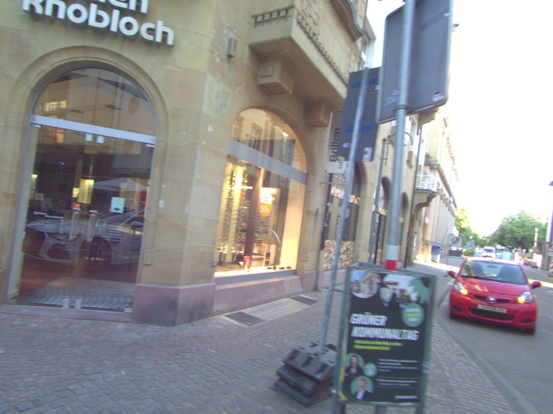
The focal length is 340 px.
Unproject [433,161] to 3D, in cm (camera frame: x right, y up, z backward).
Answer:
(1203, 333, -2676)

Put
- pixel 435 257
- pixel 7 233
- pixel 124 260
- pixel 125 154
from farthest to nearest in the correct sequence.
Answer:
pixel 435 257 > pixel 125 154 > pixel 124 260 > pixel 7 233

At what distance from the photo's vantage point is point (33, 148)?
4.34 m

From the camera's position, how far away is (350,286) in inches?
380

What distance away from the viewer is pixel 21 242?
4.31 metres

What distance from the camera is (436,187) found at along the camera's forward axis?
1959 cm

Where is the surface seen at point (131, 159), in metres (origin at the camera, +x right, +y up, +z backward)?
(-6.14, 1.93, -14.26)

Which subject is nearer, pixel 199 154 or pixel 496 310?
pixel 199 154

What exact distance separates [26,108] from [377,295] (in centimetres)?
823

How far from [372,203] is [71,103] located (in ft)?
30.3

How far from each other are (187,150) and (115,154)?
1216 cm

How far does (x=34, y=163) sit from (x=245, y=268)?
145 inches

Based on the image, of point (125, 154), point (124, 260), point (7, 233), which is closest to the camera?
point (7, 233)

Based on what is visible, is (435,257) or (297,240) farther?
(435,257)

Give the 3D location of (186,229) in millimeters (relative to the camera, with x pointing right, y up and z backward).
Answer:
(-1160, -280, -4311)

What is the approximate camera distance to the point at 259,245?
290 inches

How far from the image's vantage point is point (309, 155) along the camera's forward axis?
7.57 meters

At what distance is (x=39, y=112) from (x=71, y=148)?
11668mm

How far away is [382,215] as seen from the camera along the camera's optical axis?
47.2 feet

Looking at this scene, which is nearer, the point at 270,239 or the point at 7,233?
the point at 7,233

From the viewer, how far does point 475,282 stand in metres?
7.87

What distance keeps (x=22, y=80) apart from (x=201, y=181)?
2.33 m

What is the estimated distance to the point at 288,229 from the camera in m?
7.99
